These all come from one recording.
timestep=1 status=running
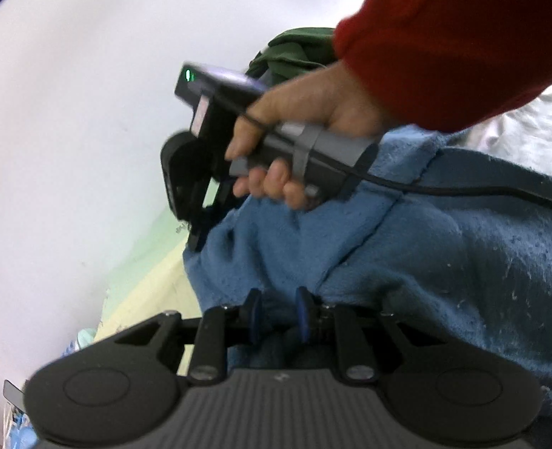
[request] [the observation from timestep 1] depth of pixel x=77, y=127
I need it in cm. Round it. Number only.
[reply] 44
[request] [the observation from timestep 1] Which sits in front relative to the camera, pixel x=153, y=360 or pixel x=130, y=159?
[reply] pixel x=153, y=360
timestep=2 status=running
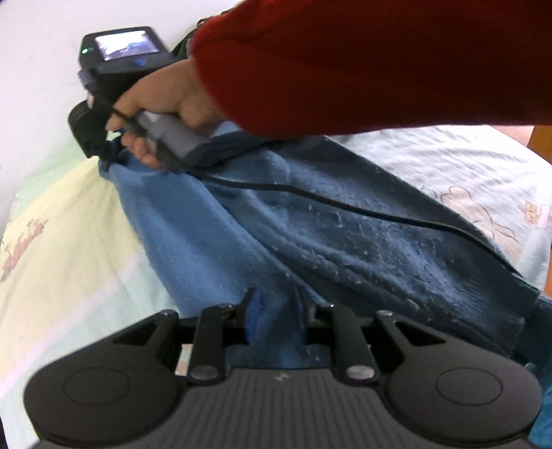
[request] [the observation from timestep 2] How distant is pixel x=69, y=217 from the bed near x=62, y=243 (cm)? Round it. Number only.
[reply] 5
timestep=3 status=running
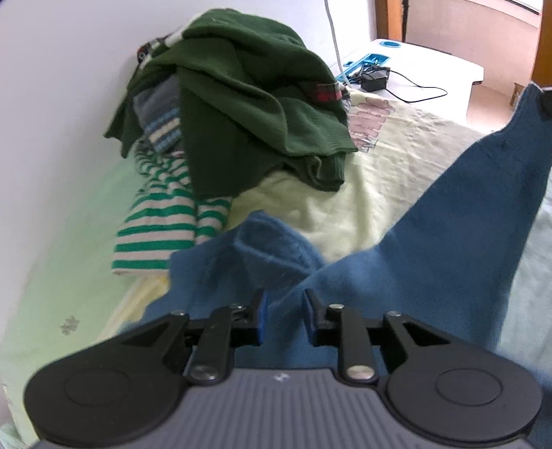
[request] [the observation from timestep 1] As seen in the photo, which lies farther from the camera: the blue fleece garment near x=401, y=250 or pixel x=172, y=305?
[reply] pixel x=172, y=305
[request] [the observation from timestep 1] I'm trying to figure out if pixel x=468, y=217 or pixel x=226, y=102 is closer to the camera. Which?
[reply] pixel x=468, y=217
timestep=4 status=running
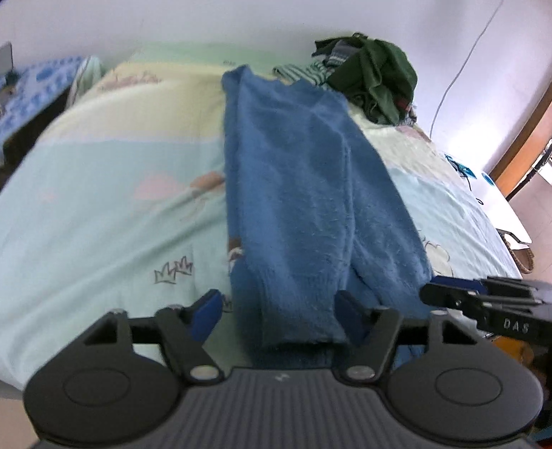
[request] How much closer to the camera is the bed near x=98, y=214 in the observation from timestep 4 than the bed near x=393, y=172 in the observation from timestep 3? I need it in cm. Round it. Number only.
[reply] 7
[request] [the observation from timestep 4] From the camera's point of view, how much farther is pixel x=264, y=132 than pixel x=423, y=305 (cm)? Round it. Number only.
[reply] 10
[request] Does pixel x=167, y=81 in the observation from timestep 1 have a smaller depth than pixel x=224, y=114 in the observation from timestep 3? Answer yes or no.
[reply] No.
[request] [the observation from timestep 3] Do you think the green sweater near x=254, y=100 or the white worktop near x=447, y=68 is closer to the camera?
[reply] green sweater
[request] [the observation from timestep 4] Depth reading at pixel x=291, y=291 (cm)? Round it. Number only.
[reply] 18
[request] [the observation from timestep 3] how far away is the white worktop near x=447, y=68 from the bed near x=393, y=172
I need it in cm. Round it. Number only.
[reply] 76
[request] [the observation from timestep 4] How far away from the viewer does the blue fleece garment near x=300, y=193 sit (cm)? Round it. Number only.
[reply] 25
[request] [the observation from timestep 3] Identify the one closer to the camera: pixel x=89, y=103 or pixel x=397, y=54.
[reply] pixel x=89, y=103
